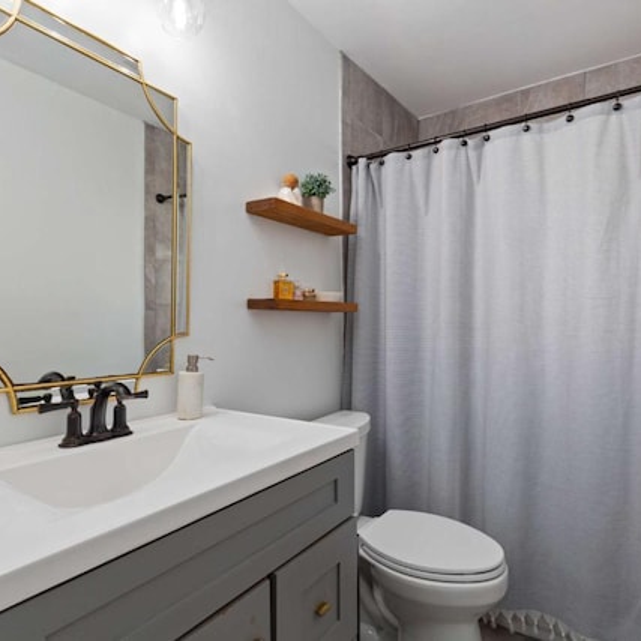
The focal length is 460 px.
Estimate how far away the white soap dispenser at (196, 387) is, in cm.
131.0
